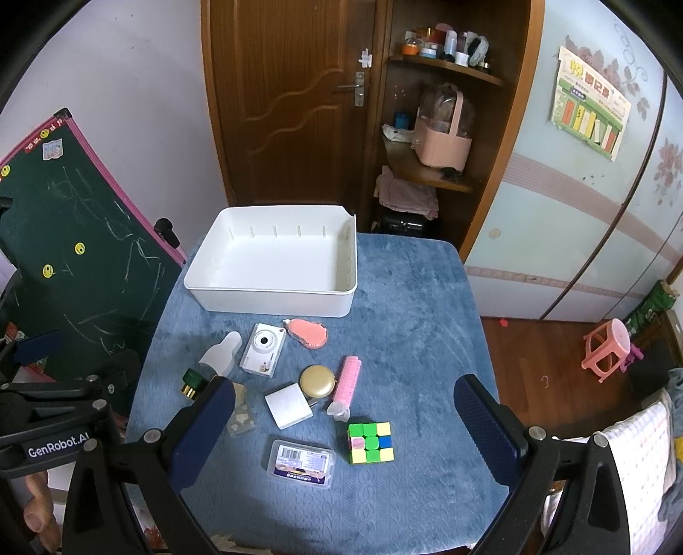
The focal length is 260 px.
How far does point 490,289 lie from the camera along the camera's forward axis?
3.637ft

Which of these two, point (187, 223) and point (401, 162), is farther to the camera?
point (187, 223)

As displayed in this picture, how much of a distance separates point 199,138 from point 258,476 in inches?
55.34

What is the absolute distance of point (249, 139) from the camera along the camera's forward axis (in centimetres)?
116.3

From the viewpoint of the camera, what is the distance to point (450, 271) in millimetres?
562

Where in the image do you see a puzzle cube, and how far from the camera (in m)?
(370, 443), 0.303 m

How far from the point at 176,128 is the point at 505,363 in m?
1.92

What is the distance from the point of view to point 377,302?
1.647 feet

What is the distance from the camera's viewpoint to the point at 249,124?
108.9cm

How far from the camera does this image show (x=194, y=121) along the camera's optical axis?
0.89 meters

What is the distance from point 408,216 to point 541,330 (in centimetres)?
107.6

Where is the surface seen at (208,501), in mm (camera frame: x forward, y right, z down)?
(267, -205, 300)

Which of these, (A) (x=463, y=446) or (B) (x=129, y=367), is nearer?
(B) (x=129, y=367)

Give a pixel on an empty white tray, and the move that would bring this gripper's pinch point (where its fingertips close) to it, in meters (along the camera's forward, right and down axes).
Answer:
[273, 299], offset (0.298, -0.120, -0.039)

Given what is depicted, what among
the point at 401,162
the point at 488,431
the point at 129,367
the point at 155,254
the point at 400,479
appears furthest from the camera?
the point at 401,162

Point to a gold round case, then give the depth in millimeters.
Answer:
[317, 381], 390 millimeters

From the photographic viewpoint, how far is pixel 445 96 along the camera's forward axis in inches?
25.84

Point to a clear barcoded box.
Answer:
[301, 464]

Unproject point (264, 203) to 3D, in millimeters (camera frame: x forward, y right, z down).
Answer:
(1509, -505, -612)

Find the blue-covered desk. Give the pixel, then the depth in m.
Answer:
(418, 308), 0.498 m

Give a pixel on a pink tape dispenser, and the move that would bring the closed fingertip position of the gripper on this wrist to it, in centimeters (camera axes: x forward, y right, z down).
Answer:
(308, 334), offset (30.9, -6.3, 1.9)

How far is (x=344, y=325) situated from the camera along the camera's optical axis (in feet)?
1.54

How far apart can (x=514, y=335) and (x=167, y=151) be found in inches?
76.10
